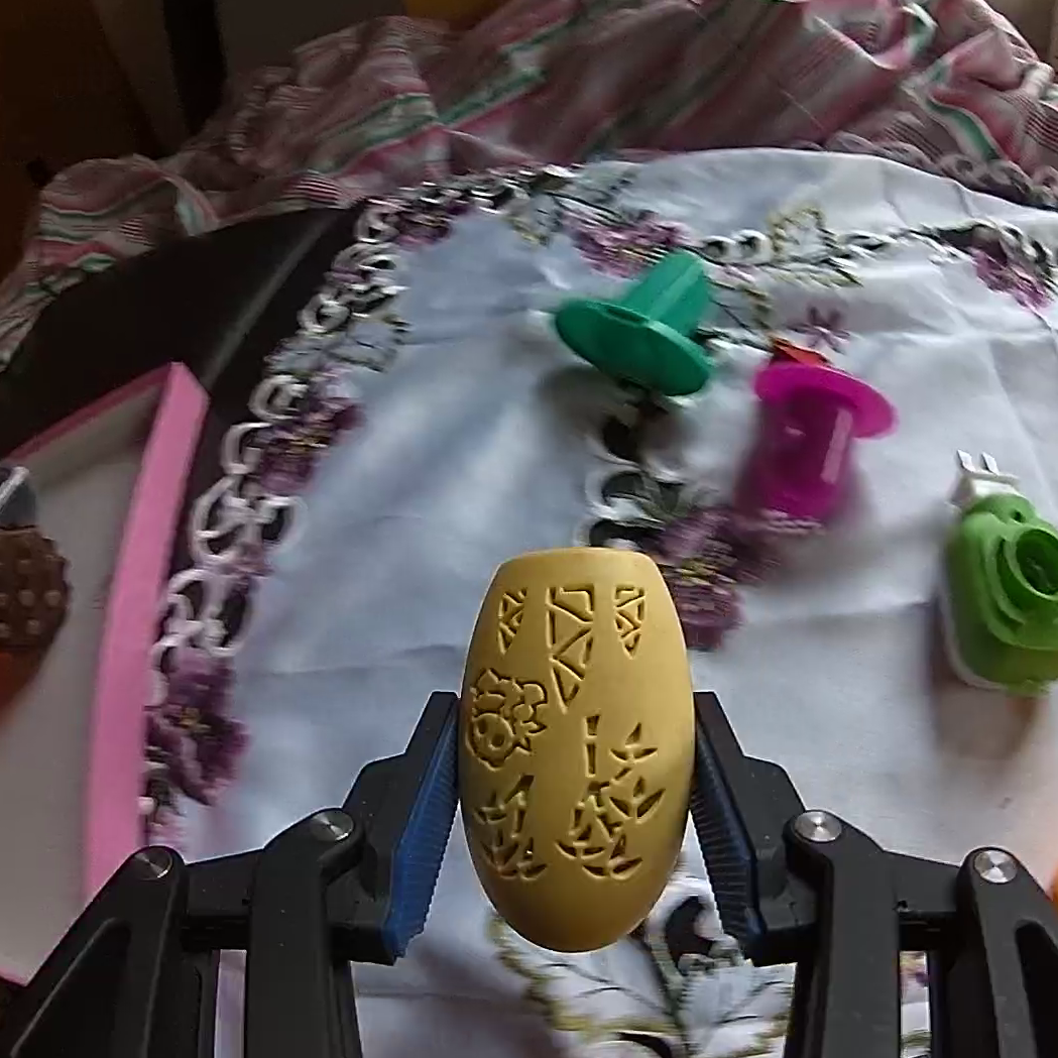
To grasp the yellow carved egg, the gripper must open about 0.04 meters.
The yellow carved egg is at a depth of 0.10 meters.
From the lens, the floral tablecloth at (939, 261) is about 0.28 meters away.
